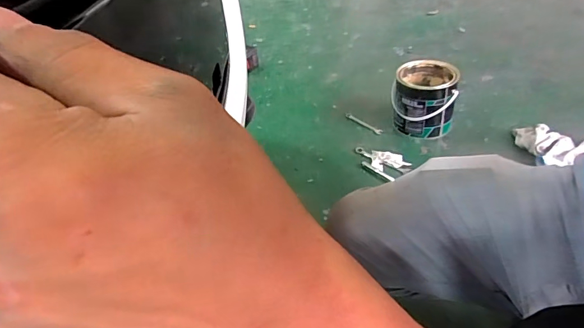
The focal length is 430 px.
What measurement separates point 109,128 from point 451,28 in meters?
1.829

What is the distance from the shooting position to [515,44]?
1.544 m

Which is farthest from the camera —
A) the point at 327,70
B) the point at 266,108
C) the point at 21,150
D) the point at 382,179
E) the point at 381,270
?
the point at 327,70

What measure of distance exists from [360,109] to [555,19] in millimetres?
924

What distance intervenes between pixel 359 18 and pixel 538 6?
72.9 cm

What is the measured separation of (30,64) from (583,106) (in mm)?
1398

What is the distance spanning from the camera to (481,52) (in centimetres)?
153.2

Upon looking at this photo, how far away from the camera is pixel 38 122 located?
8.7 cm

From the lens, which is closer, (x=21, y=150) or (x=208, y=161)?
(x=21, y=150)

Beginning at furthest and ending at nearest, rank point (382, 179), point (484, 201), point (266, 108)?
point (266, 108) → point (382, 179) → point (484, 201)

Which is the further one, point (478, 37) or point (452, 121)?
point (478, 37)

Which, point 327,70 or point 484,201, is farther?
point 327,70

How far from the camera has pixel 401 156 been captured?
1.080 meters

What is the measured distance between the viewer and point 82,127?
0.303 ft

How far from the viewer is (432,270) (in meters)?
0.539

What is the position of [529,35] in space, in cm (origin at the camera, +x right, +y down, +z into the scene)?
(87.4, -47.4, 158.6)

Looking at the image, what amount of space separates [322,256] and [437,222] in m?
0.448

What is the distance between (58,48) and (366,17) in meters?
1.968

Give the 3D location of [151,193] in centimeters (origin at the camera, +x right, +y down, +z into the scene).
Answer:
(-3.2, 0.7, 9.5)

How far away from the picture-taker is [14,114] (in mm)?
86

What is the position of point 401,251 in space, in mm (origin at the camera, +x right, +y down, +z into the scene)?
(144, 115, 561)

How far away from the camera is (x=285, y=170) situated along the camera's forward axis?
1118mm

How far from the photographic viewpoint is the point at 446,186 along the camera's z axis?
0.547 meters
